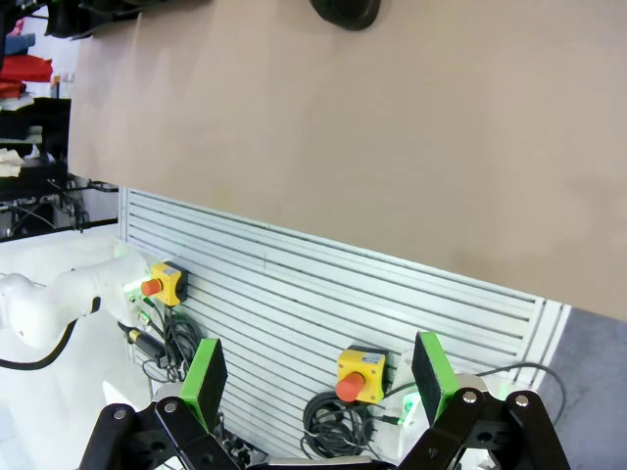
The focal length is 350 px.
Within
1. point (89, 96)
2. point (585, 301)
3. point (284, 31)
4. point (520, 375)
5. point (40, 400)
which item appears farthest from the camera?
point (40, 400)

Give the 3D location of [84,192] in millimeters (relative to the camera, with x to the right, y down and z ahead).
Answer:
(-1977, -424, 2613)

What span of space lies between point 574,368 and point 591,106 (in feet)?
3.93

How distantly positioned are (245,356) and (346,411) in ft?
0.85

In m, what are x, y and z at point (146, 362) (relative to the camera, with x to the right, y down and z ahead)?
(-0.490, 0.356, 0.923)

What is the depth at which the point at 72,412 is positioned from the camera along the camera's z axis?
129.5 centimetres

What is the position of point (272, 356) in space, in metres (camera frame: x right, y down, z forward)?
(-0.085, 0.240, 0.711)

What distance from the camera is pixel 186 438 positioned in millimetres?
80

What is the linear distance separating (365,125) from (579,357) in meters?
1.25

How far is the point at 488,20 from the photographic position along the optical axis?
300mm

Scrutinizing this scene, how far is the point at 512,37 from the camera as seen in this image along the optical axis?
0.29 m

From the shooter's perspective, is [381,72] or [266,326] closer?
[381,72]

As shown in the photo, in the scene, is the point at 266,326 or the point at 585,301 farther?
the point at 266,326

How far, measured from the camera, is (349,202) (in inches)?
16.57

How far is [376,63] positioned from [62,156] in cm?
314.5

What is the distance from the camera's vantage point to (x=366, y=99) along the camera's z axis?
386 millimetres

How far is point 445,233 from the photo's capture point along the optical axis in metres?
0.37

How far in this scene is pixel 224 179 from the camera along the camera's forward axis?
0.51 meters

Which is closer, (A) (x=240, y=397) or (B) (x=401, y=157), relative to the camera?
(B) (x=401, y=157)

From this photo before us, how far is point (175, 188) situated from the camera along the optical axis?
1.853ft

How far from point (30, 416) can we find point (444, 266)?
1776 millimetres

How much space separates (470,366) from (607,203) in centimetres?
33.9

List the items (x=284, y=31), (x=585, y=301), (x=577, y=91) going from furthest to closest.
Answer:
(x=284, y=31)
(x=585, y=301)
(x=577, y=91)
